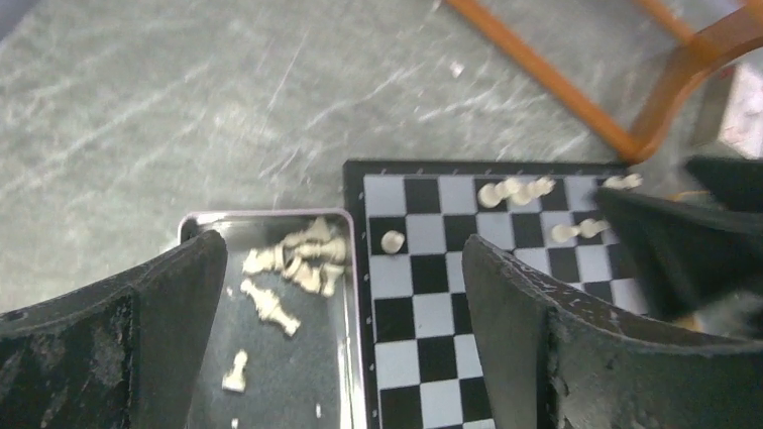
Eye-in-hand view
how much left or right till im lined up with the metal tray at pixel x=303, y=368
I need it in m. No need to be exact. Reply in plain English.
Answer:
Looks like 0.04 m to the left.
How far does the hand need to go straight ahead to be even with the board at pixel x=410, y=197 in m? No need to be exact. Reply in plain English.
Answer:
Around 0.14 m to go.
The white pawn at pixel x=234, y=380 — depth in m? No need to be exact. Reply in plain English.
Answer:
Estimated at 0.30 m.
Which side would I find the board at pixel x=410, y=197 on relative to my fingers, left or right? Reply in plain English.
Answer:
Right.
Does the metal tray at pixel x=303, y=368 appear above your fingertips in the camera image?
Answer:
No.
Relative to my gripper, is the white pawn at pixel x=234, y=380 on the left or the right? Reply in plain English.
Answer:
I'm going with left.
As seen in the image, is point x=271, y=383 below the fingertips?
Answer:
Yes.
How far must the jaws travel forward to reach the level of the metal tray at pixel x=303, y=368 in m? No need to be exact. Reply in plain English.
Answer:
Close to 0.02 m.
